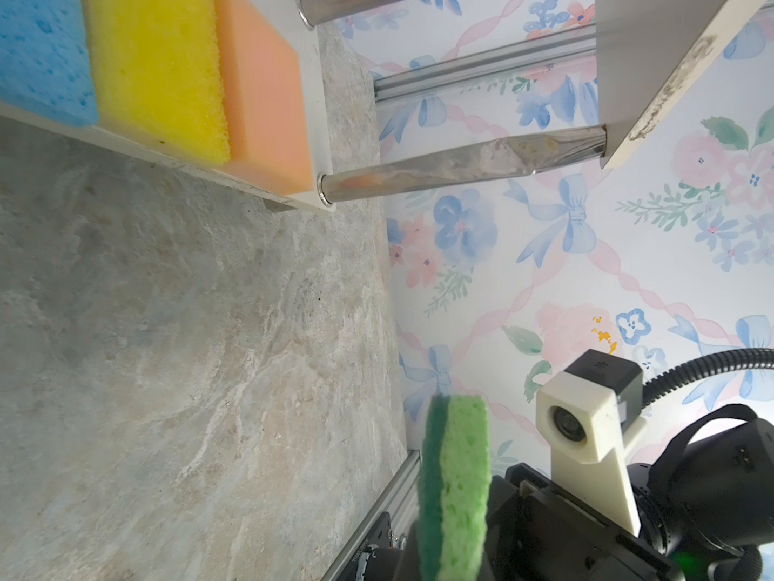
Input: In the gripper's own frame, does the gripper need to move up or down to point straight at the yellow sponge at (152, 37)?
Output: Go up.
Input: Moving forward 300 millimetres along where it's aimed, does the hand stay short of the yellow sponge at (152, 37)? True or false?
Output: false
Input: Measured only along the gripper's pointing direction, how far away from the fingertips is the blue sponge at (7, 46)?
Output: Approximately 4.1 inches.
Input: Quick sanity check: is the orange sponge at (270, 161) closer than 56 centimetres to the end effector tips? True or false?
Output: true
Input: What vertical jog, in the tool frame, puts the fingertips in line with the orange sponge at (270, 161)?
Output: Move the gripper 2.9 inches up.
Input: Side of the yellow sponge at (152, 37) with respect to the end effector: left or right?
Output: Left, I think.
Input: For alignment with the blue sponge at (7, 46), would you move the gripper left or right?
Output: For the blue sponge at (7, 46), it's left.
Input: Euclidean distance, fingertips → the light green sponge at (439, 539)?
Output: 1.1 inches in a straight line.
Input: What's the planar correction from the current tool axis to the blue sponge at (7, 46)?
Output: It's 6.2 inches left and 4.6 inches up in the gripper's frame.
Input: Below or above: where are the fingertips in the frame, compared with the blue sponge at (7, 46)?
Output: In the frame, the fingertips are below the blue sponge at (7, 46).
